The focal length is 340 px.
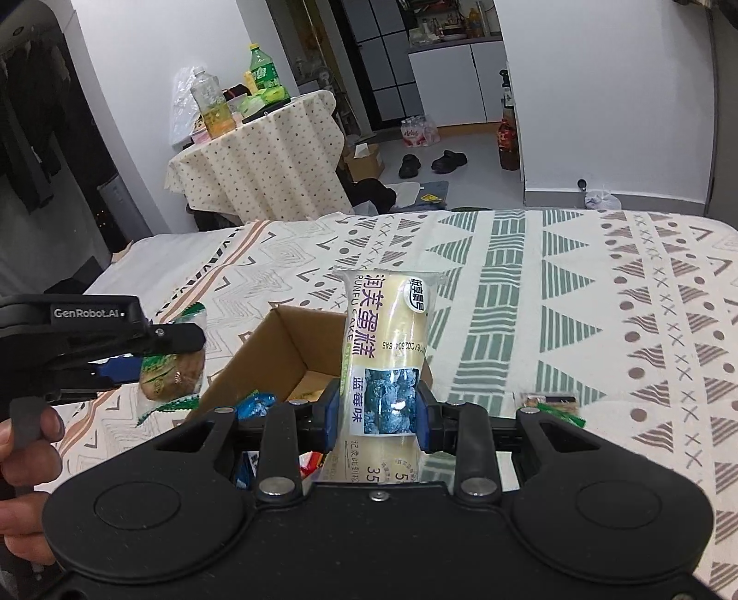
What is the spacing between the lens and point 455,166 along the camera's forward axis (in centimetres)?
187.6

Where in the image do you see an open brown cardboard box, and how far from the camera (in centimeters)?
[281, 351], 34.5 centimeters

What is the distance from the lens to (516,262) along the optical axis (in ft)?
1.45

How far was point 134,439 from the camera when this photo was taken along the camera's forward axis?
367 mm

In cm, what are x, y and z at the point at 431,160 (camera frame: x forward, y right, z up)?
(208.2, 34.5, 92.3)

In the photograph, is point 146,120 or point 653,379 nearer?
point 653,379

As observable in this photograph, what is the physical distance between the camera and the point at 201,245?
85.7 cm

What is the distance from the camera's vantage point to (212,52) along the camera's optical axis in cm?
131.8

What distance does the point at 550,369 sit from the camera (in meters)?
0.30

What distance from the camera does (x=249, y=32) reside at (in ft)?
4.04

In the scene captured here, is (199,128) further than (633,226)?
Yes

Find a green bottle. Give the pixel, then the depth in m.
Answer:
[264, 68], 0.850 m

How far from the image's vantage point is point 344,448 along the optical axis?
0.399 ft

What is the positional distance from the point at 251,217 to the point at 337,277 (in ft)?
1.64

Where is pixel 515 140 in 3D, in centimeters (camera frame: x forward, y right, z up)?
(157.2, 72.2, 86.2)

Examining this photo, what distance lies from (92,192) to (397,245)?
2.65 meters

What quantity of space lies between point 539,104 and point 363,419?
4.658 ft

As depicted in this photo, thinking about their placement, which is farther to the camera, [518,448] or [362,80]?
[362,80]

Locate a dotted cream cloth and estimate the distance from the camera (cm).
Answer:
(264, 162), 83.6 cm

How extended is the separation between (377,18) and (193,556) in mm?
3439
